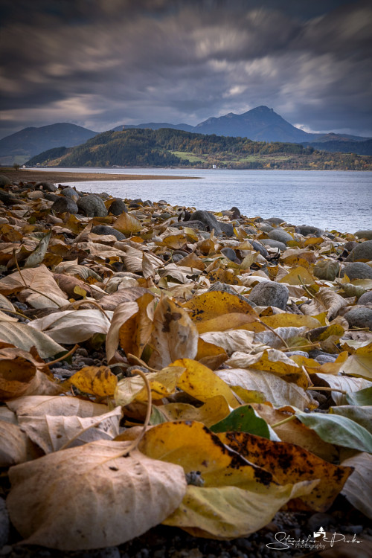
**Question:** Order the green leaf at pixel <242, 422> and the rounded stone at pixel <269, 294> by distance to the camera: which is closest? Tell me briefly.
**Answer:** Closer: the green leaf

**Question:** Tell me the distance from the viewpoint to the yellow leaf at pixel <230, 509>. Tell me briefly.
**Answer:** It's roughly 0.257 meters from the lens.

